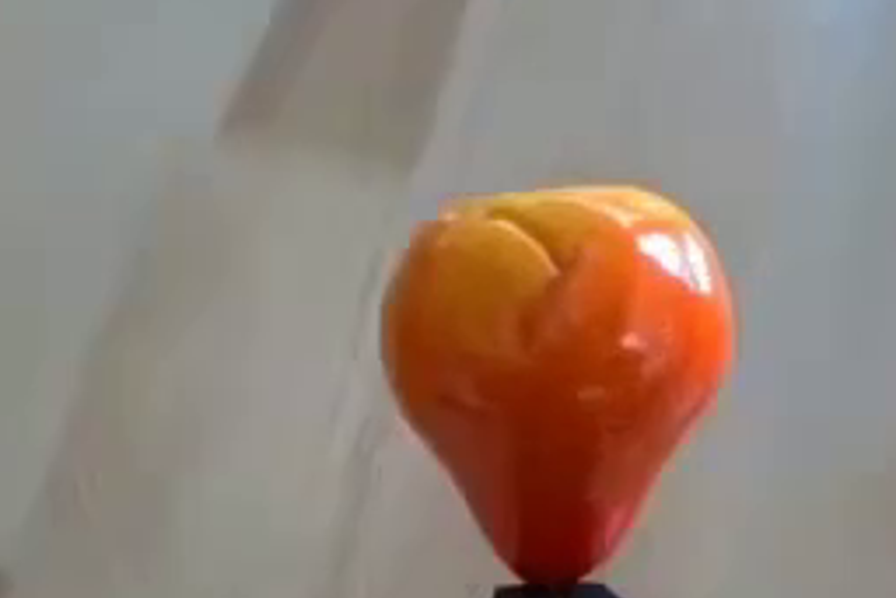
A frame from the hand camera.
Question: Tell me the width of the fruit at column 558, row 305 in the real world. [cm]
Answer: 3.1 cm

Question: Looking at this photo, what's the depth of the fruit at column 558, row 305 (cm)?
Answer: 9.4 cm

